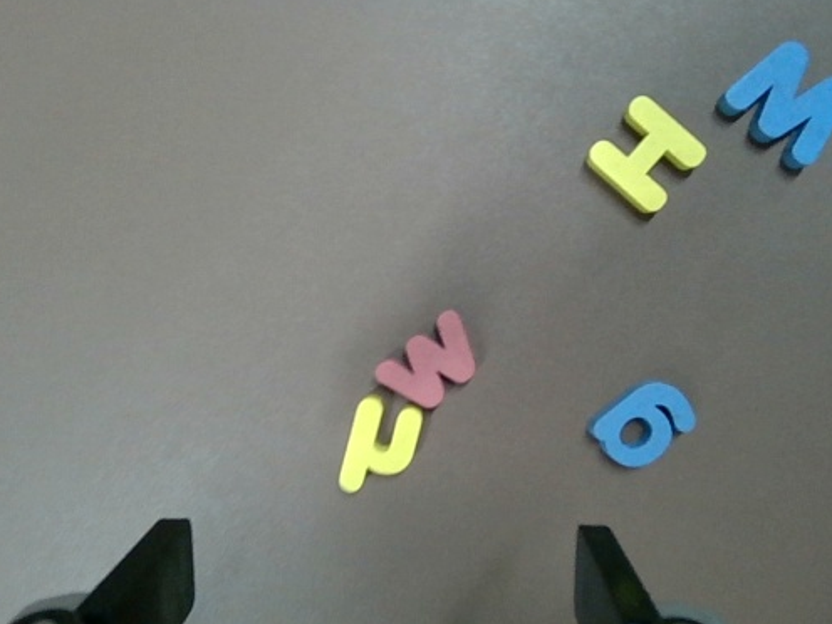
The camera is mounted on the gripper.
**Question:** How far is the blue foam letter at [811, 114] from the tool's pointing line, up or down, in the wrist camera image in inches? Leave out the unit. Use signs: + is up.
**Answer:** +4.9

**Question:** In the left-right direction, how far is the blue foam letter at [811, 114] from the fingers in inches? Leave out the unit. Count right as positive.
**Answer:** +5.7

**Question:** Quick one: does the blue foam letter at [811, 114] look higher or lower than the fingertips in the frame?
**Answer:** Higher

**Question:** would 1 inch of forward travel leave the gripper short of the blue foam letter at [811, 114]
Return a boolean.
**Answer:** True

